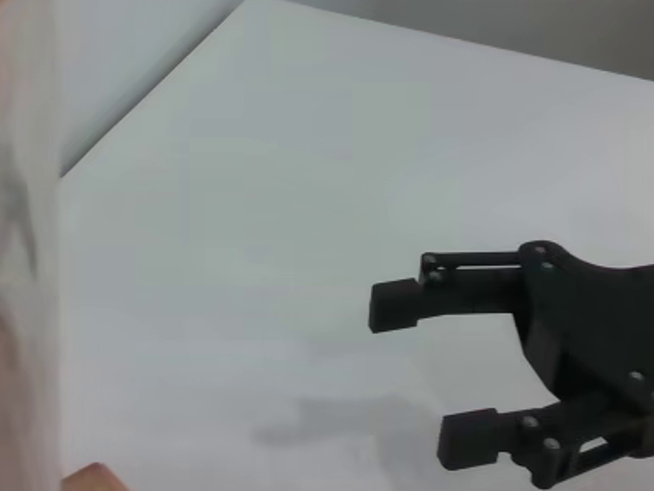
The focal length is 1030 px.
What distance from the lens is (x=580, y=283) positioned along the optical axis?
35.6 centimetres

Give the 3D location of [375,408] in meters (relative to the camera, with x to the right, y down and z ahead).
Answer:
(0.021, 0.072, 0.459)

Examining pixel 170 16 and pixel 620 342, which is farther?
pixel 170 16

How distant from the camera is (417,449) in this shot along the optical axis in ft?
1.46

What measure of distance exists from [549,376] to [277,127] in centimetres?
33.8

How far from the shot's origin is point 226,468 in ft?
1.38

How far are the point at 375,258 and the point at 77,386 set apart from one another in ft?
0.58

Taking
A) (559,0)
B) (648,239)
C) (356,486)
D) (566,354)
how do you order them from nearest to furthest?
(566,354), (356,486), (648,239), (559,0)

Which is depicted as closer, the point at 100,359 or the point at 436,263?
the point at 436,263

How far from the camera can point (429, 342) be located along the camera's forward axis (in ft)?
1.64

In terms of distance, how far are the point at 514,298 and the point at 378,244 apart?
199mm

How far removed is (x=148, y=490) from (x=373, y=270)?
0.18 metres

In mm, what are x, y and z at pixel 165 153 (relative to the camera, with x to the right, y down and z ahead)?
(-95, -54, 601)

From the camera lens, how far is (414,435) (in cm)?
45.0

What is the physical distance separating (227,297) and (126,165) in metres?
0.13

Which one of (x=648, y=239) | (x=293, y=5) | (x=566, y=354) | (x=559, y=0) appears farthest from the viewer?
(x=559, y=0)

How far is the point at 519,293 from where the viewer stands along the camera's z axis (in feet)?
1.18

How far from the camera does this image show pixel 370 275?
0.54 meters

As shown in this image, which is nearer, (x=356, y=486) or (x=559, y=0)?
(x=356, y=486)

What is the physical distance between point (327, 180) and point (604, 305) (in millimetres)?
274

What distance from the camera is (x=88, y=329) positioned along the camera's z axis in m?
0.47

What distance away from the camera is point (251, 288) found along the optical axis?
51.3 centimetres

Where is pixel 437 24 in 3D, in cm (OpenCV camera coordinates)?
(14.5, -29.1, 137.3)
